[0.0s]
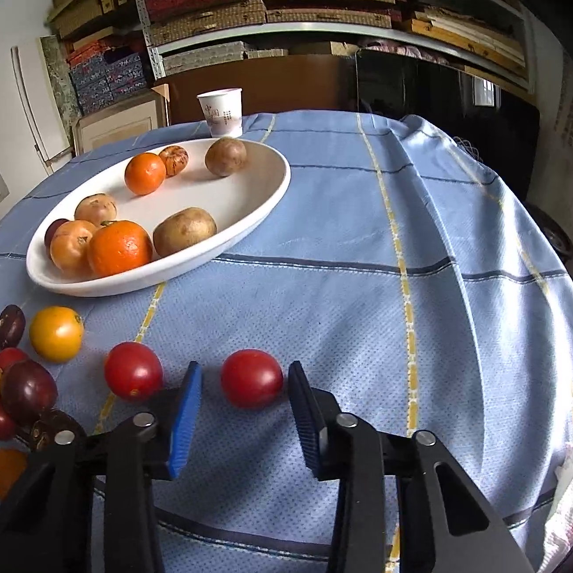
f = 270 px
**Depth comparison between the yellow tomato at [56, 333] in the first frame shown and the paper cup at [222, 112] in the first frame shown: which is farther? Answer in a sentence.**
Between the yellow tomato at [56, 333] in the first frame shown and the paper cup at [222, 112] in the first frame shown, the one lying at greater depth is the paper cup.

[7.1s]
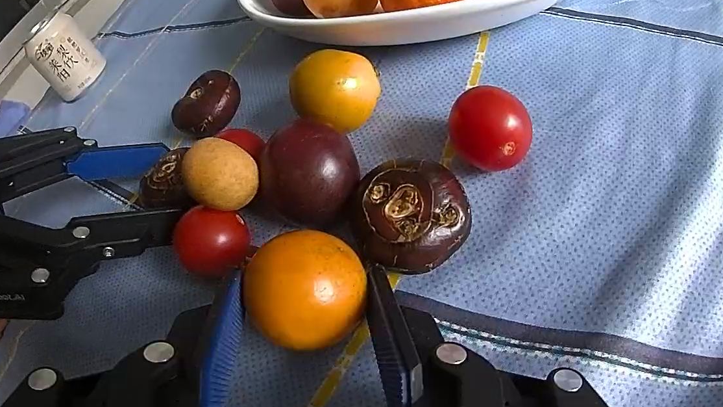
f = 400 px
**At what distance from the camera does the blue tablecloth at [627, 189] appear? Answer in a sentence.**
Looking through the camera, the blue tablecloth at [627, 189] is about 0.108 m away.

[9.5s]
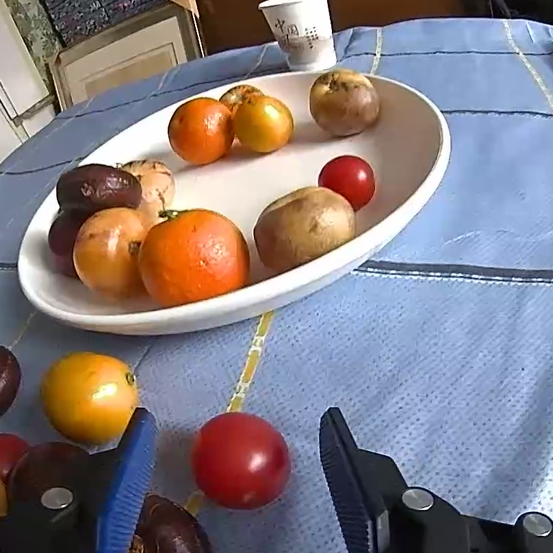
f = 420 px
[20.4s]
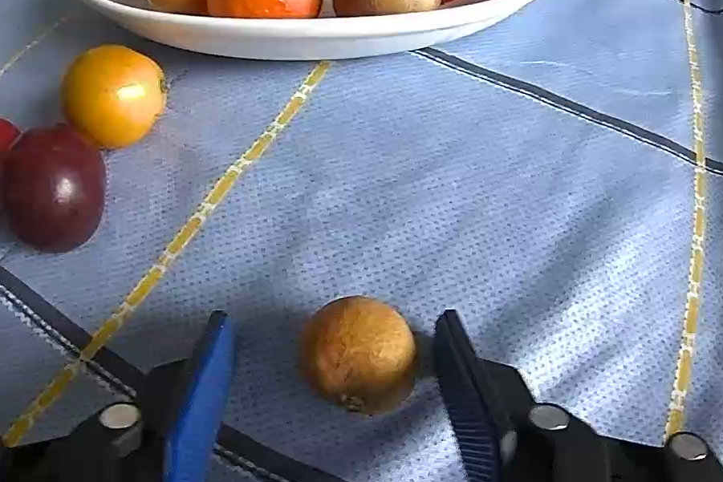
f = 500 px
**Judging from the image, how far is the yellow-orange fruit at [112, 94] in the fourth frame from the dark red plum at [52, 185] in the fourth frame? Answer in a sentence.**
The yellow-orange fruit at [112, 94] in the fourth frame and the dark red plum at [52, 185] in the fourth frame sit about 0.038 m from each other.

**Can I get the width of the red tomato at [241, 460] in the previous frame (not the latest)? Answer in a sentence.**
Edge to edge, the red tomato at [241, 460] in the previous frame (not the latest) spans 0.030 m.

